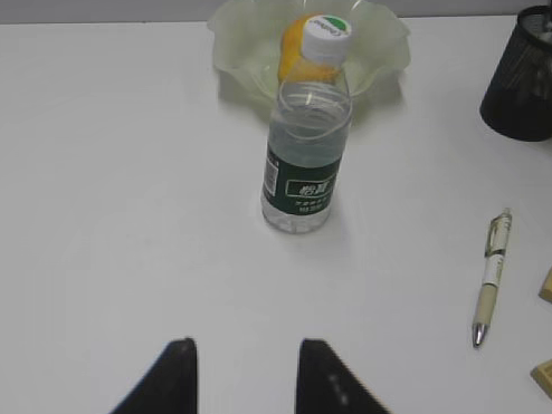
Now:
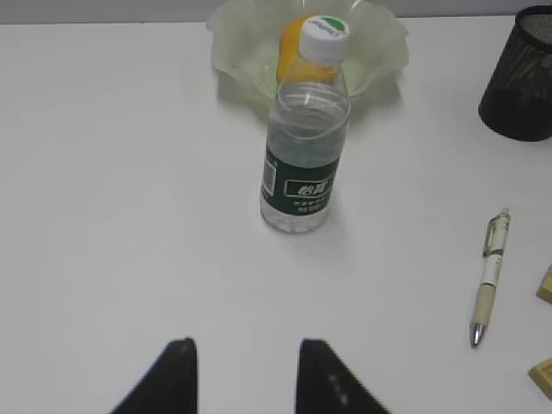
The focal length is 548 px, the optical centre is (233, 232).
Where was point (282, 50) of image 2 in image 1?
[283, 50]
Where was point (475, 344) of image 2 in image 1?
[477, 344]
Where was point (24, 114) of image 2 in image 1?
[25, 114]
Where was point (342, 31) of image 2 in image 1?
[344, 31]
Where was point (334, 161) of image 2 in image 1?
[336, 161]
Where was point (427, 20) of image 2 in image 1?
[428, 20]
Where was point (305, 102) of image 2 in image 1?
[307, 101]
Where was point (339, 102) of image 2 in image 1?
[340, 102]
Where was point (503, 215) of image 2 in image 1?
[505, 215]
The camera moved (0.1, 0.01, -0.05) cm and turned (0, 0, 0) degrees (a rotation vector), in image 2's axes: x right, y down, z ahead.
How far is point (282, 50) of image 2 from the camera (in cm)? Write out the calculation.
In image 1: (283, 50)
Lens distortion: small
With the camera's turn undone = (283, 50) rotated by (0, 0, 0) degrees = (283, 50)
Disparity in x = 283 − 282 = 1 px, too small to triangulate
Depth ≈ 57.6 cm
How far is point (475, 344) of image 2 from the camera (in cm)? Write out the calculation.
In image 1: (477, 344)
Lens distortion: small
With the camera's turn undone = (477, 344) rotated by (0, 0, 0) degrees = (477, 344)
Disparity in x = 477 − 475 = 2 px, too small to triangulate
Depth ≈ 38.4 cm
